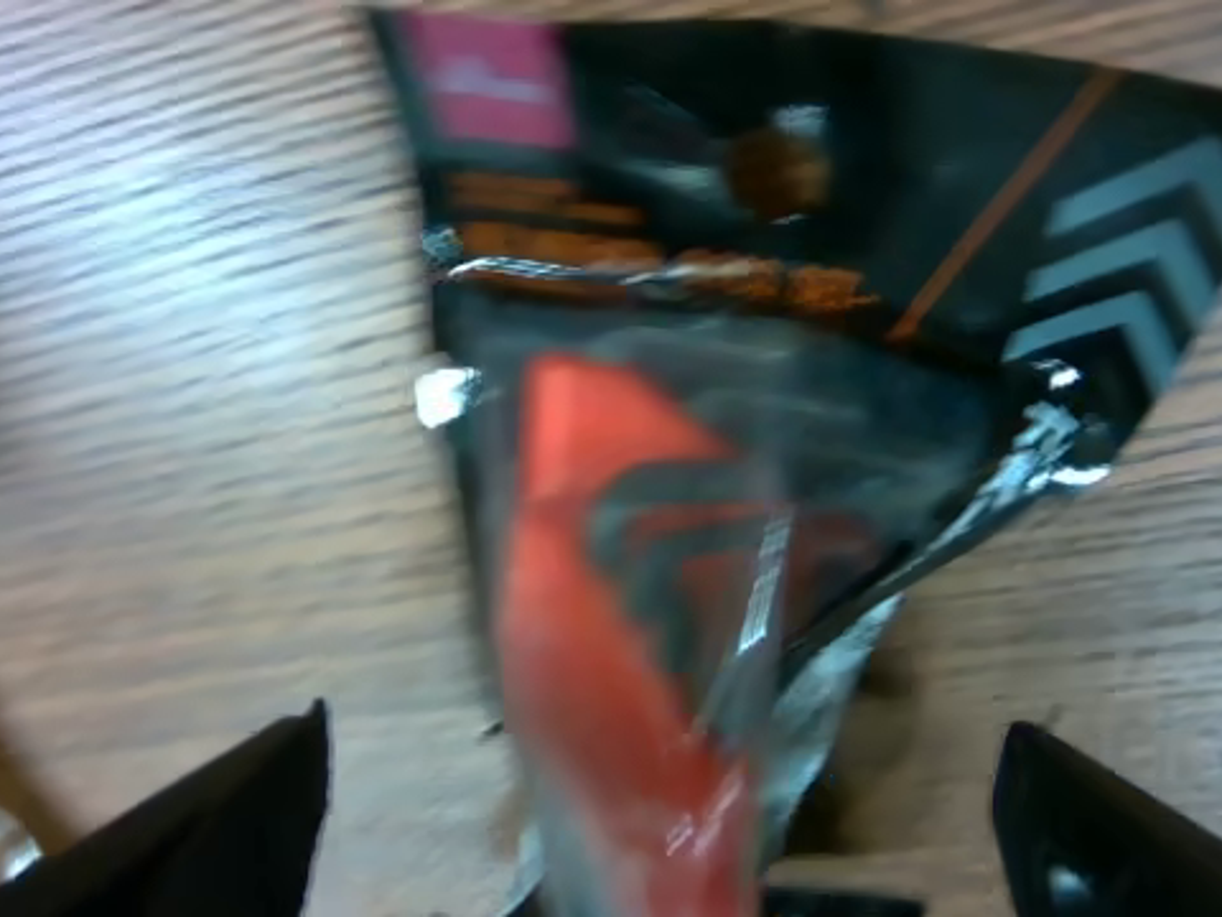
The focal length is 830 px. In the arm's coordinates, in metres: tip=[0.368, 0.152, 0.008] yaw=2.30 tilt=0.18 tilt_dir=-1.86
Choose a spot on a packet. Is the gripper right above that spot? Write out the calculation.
Packet: pixel (833, 258)
Where the gripper would land: (657, 759)
Error right in the image: about 0.017 m
Error up in the image: about 0.056 m
Image right, in the arm's axes = (cos(yaw), sin(yaw)) = (cos(2.30), sin(2.30)) = (-0.666, 0.746)
Image up, in the arm's axes = (-sin(yaw), cos(yaw)) = (-0.746, -0.666)
Move = error right * image right + error up * image up = 0.017 * (-0.666, 0.746) + 0.056 * (-0.746, -0.666) = (-0.053, -0.025) m
New position = tip + move = (0.368, 0.152) + (-0.053, -0.025) = (0.315, 0.127) m
Length of the move = sqrt((-0.053)^2 + (-0.025)^2) = 0.059 m
Lined up (within 0.02 m)? 0.059 >= 0.02, so no
